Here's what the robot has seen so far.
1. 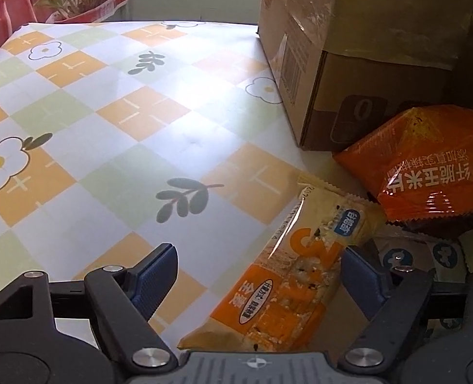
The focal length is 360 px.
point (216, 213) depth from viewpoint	20 cm
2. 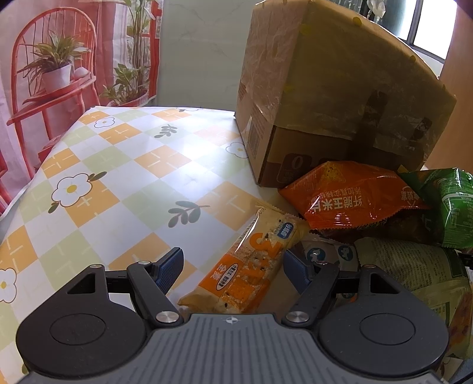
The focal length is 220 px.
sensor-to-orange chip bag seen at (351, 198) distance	14 cm
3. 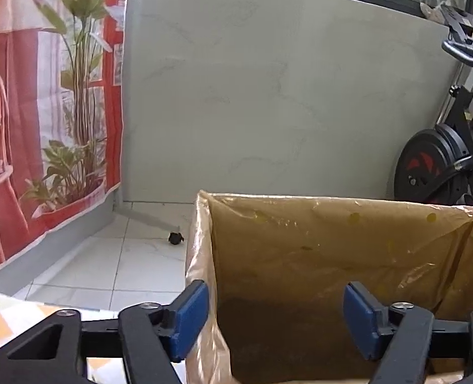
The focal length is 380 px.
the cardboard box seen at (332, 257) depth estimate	31 cm
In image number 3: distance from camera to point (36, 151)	87 cm
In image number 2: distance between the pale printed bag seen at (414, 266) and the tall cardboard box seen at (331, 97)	15 cm
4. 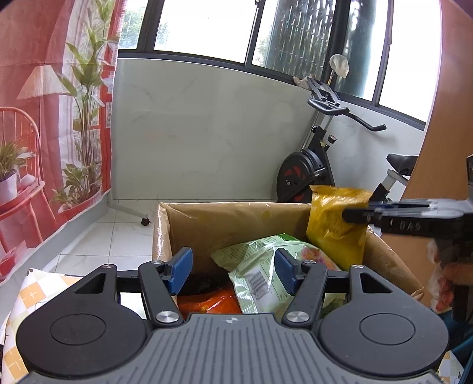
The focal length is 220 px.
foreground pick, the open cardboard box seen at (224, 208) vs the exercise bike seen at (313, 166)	the open cardboard box
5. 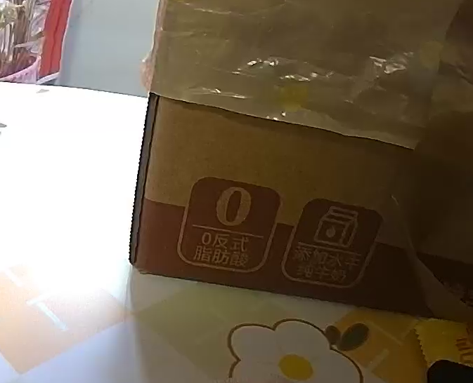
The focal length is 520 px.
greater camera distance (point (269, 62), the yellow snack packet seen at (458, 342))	the yellow snack packet seen at (458, 342)
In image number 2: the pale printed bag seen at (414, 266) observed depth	12 cm
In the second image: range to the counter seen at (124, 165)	23 cm
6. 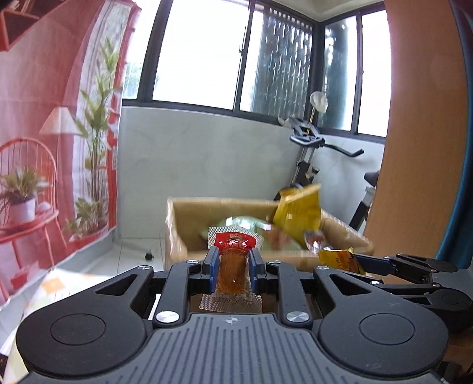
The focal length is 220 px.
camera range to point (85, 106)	74 cm
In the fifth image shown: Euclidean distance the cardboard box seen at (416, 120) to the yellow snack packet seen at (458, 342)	9 cm
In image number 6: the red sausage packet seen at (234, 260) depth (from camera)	13 cm
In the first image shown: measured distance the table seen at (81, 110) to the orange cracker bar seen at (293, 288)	19 cm
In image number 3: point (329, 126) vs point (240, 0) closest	point (240, 0)
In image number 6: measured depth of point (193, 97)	142 cm
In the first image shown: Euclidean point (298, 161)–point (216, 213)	7 cm
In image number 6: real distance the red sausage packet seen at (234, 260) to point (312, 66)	201 cm
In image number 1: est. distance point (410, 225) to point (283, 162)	9 cm
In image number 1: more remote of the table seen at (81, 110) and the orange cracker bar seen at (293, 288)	the table
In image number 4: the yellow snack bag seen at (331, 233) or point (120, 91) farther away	point (120, 91)
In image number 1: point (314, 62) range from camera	19 cm
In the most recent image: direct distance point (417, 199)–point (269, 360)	61 cm
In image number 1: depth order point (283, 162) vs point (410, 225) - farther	point (283, 162)
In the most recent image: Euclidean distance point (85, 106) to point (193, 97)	83 cm
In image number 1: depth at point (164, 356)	7 cm
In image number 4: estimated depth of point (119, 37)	73 cm
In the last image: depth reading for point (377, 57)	106 cm
